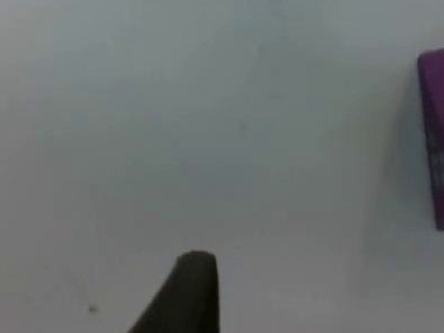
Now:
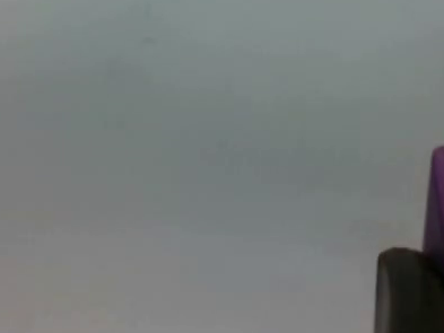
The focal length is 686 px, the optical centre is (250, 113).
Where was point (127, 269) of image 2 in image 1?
[266, 297]
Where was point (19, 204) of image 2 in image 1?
[175, 242]
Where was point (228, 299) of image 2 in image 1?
[359, 325]
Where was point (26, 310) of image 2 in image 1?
out of view
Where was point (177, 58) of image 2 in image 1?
[303, 107]
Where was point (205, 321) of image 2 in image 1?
out of view
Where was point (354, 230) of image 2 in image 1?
out of view
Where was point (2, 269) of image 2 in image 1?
hidden
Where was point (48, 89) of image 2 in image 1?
[196, 142]
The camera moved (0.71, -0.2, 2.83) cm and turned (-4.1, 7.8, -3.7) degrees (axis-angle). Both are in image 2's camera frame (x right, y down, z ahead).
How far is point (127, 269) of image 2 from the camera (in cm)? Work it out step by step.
Match in image 1: (266, 297)
Lens distortion: small
With the camera's turn undone = (266, 297) rotated by (4.1, -7.8, 3.7) degrees = (163, 244)
Shift in x = 163 - 127 = 36 px
Pixels from centre = 163 - 250 = -87 px
Depth = (focal length · move right - pixels from centre · move ahead) / shift = (686 · 0.71 - (-87) · 2.83) / 36 = (487.06 - (-246.21)) / 36 = 733.27 / 36 = 20.4 cm
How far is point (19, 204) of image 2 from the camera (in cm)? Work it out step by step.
Match in image 1: (175, 242)
Lens distortion: small
With the camera's turn undone = (175, 242) rotated by (4.1, -7.8, 3.7) degrees = (73, 186)
Shift in x = 73 - 19 = 54 px
Pixels from centre = 73 - 250 = -177 px
Depth = (focal length · move right - pixels from centre · move ahead) / shift = (686 · 0.71 - (-177) · 2.83) / 54 = (487.06 - (-500.91)) / 54 = 987.97 / 54 = 18.3 cm
